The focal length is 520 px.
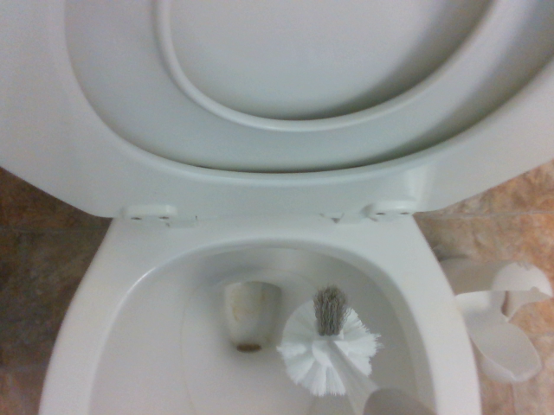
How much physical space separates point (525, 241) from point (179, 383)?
0.603m

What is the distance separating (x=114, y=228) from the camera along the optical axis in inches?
16.54

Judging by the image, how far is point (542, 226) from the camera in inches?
34.09

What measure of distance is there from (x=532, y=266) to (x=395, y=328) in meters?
0.355

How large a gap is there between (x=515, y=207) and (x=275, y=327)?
1.563 ft

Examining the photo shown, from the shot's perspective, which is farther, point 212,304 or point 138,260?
point 212,304

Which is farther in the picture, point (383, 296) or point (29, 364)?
point (29, 364)

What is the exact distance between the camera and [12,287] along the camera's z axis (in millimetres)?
738

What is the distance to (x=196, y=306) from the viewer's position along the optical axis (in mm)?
580

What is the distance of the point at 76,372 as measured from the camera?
396mm

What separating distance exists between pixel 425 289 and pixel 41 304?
543 mm

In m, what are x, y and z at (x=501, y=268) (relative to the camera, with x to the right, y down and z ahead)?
(0.307, 0.093, 0.728)

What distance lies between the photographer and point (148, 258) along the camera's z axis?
1.376 feet

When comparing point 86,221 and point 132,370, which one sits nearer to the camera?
point 132,370

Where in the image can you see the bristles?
(330,313)

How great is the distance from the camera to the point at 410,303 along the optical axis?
0.464 meters

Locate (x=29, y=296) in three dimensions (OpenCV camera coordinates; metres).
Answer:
(-0.346, 0.134, 0.739)

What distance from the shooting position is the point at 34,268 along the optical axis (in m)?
0.746
